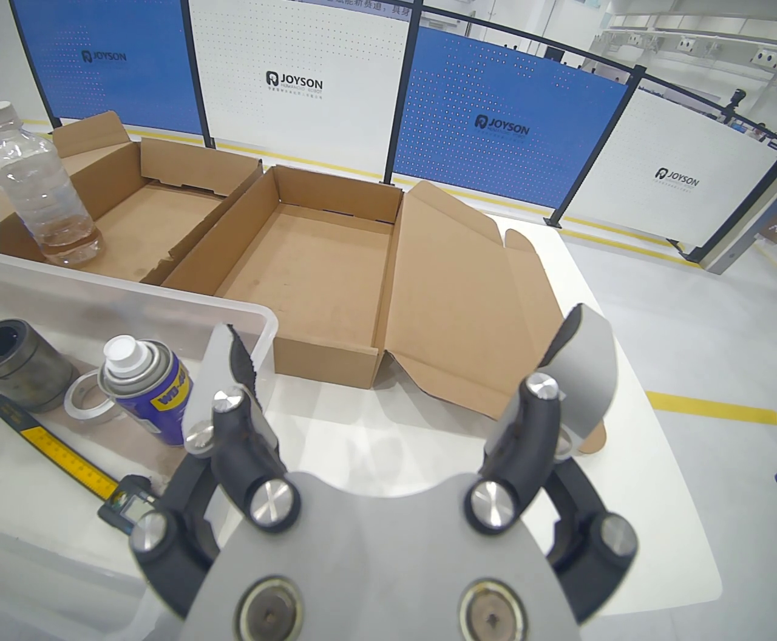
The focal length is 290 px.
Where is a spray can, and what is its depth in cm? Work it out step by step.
Location: (149, 388)
Edges: (127, 414), (177, 356)
Span in the image = √((177 − 127)² + (414 − 356)²) = 77 px
Real span ≈ 4.8 cm
Depth = focal length × real span / span in the image = 290 × 4.8 / 77 = 18.1 cm
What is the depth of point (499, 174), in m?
2.27
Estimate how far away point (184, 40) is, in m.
1.81
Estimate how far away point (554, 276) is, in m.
0.49
